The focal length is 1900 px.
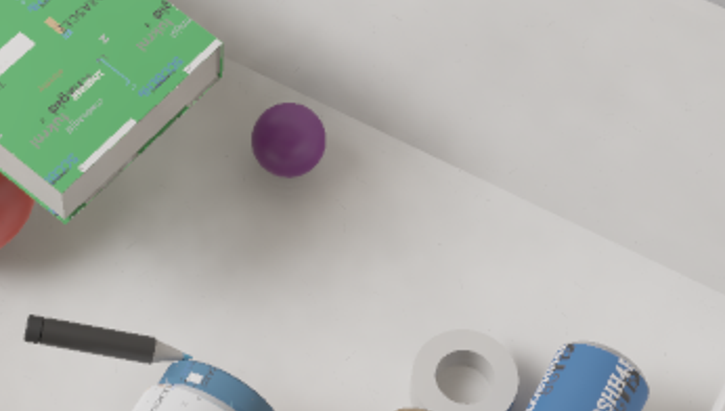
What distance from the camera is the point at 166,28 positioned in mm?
992

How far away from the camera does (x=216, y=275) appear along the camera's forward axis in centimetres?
105.7

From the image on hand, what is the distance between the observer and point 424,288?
1.06m

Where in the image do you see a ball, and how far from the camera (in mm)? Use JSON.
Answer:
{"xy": [288, 139], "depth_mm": 1059}

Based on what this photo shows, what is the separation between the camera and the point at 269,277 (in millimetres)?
1059

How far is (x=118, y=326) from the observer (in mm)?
1037

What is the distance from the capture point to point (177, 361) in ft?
3.17

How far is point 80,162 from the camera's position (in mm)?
949

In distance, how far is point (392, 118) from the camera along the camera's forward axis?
109.6 cm
